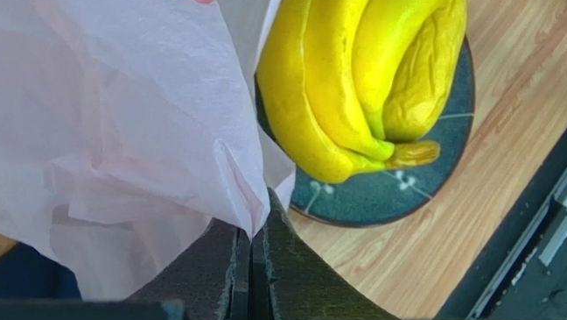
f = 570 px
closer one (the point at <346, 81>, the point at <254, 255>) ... the point at <254, 255>
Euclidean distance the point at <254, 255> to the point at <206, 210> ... 24 millimeters
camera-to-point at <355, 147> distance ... 347 millimeters
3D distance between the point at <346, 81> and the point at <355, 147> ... 43 millimeters
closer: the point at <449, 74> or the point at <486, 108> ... the point at <449, 74>
